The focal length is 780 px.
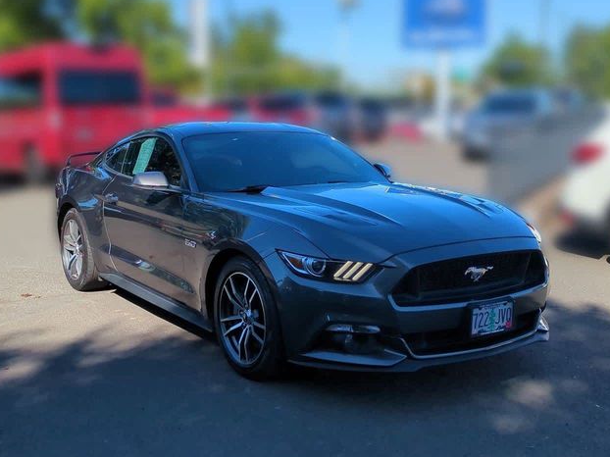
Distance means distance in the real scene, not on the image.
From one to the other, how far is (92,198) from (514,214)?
340 cm

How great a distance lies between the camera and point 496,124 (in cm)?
1838

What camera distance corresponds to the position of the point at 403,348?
13.2ft

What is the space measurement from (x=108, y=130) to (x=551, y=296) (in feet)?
36.1

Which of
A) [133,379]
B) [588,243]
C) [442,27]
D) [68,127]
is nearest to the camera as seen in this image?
[133,379]

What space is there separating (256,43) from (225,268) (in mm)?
44309

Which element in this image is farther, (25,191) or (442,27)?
(442,27)

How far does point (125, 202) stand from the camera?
5811 millimetres

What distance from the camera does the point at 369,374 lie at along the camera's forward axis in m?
4.69

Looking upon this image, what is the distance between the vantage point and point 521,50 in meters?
53.2

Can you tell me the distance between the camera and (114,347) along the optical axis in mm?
5183

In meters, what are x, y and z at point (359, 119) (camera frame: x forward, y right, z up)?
(25.49, 1.78, 3.57)

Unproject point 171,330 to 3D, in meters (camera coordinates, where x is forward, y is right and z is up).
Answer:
(5.54, -0.95, -0.73)

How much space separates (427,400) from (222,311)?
1.34 metres

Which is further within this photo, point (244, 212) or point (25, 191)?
point (25, 191)

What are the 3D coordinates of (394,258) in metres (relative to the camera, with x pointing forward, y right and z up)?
(4.03, 0.46, -0.15)

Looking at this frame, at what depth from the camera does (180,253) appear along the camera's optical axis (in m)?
5.03

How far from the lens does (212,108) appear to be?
21058mm

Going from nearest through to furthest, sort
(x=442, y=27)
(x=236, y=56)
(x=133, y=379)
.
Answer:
(x=133, y=379), (x=442, y=27), (x=236, y=56)

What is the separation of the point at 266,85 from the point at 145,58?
18.3m

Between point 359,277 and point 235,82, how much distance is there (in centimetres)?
4068

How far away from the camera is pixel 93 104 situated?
49.9 feet

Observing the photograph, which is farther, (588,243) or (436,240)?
(588,243)
